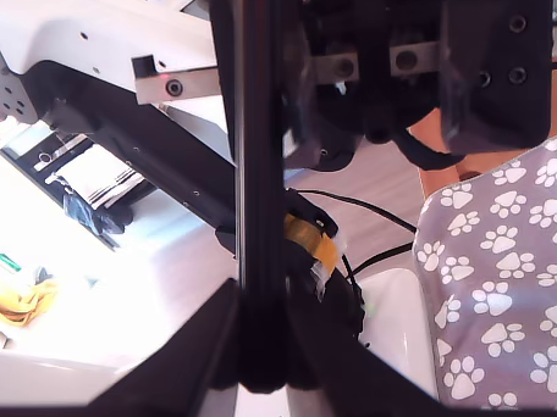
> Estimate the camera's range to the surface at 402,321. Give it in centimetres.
51.3 centimetres
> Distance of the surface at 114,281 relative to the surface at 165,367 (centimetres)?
251.1 centimetres
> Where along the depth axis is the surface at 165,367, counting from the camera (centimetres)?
8.9 centimetres
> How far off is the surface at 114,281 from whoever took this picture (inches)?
97.4 inches
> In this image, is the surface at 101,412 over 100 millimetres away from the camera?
nope
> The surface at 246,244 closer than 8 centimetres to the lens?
nope
